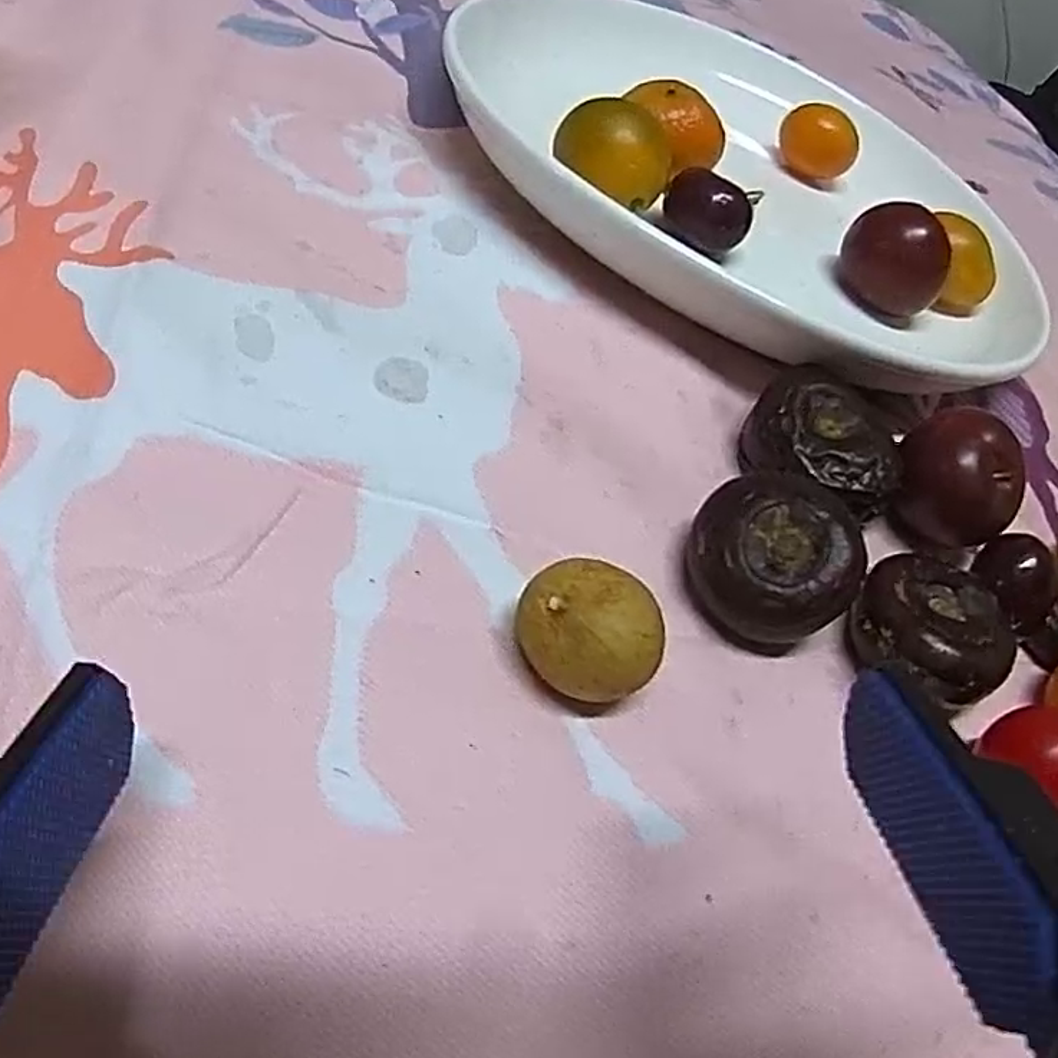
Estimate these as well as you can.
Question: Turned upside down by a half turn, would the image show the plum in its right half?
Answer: no

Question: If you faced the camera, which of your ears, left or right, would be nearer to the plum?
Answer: left

